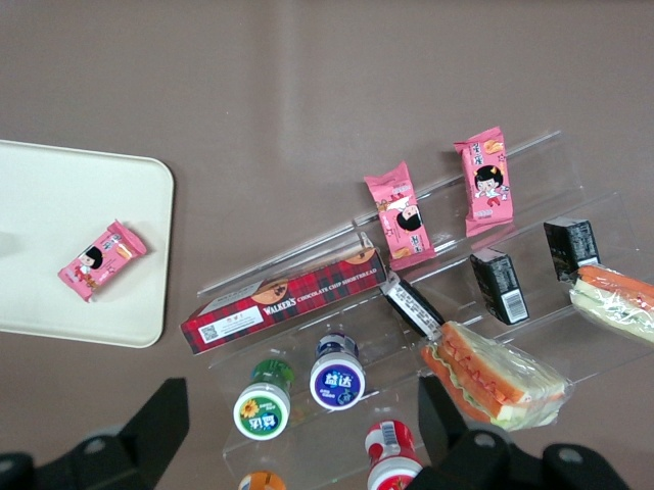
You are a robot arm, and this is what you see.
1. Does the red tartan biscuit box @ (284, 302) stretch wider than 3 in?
nope
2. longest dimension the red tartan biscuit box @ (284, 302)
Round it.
It's 24 cm long.
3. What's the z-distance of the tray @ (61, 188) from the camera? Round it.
The camera is 54 cm from the tray @ (61, 188).
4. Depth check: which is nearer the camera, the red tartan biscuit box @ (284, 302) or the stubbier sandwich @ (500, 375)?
The stubbier sandwich is closest.
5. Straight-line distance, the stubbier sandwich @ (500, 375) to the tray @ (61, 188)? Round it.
58 cm or so.
